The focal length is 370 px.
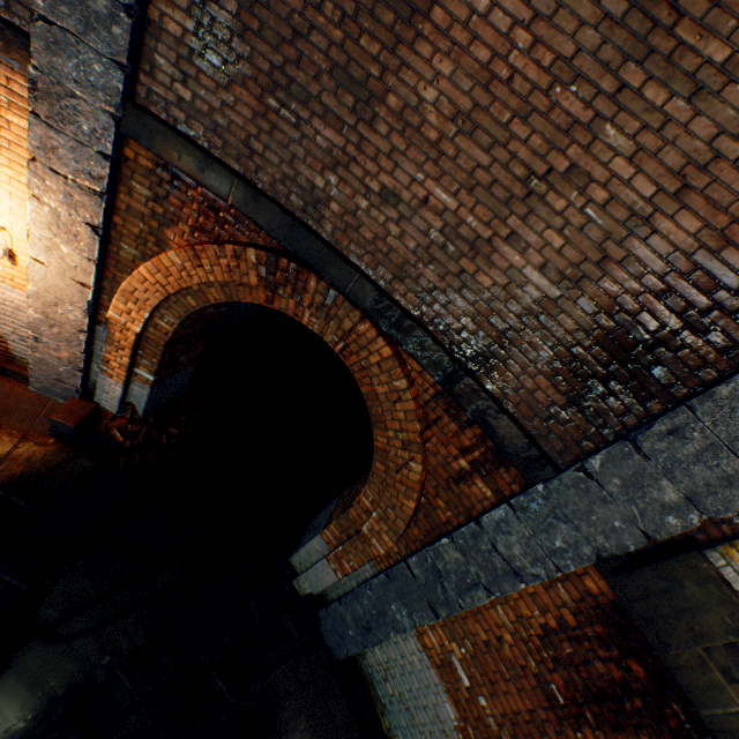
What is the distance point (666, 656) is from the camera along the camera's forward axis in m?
2.65

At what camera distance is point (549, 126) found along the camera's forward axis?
8.24ft

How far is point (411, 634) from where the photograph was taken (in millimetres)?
4477

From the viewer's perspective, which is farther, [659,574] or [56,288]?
[56,288]

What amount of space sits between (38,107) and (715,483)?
584 centimetres

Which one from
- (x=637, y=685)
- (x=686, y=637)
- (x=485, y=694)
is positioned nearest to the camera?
(x=686, y=637)

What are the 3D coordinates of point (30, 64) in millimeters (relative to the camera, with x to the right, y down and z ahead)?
(-2753, -2481, 3002)

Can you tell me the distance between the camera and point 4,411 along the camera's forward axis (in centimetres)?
523

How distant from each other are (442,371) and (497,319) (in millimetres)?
658

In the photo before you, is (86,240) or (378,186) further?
(86,240)

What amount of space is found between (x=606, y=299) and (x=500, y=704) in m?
4.01

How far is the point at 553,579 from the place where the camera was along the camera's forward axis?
3270mm

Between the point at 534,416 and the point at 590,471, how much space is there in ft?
1.92

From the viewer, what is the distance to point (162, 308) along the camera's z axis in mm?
4492

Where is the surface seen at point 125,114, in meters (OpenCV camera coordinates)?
(-2.11, -2.20, 3.19)

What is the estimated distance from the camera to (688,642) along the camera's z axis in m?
2.47

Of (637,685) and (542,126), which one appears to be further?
(637,685)

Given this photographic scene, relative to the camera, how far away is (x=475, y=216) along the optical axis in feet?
9.58

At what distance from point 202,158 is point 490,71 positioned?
245 cm

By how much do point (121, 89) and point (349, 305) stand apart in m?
2.52

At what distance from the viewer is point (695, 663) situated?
2.54 m

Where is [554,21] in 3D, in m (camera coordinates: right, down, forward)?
(1.15, -2.17, 2.30)

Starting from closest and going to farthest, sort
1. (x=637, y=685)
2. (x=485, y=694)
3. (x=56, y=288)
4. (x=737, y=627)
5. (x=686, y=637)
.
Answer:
(x=737, y=627) → (x=686, y=637) → (x=637, y=685) → (x=485, y=694) → (x=56, y=288)
